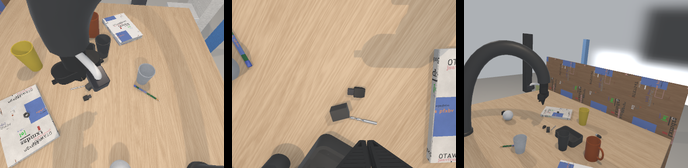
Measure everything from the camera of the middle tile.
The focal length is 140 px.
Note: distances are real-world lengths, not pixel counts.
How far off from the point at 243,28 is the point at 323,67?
15.2cm

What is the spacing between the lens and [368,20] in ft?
0.763

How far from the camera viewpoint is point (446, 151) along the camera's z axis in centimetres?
28.0

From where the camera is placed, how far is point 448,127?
0.266 m

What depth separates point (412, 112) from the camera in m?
0.276

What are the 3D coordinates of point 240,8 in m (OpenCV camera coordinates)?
(-0.175, -0.128, 0.237)

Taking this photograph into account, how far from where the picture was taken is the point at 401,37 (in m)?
0.238

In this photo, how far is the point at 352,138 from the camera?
0.975 ft

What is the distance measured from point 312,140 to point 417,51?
269 mm

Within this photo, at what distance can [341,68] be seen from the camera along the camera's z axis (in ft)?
0.846

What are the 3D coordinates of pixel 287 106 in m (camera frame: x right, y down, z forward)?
(-0.111, 0.043, 0.283)

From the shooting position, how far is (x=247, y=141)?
309 millimetres

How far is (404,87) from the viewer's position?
0.263 m

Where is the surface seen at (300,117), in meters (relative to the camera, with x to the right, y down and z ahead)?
(-0.086, 0.065, 0.289)
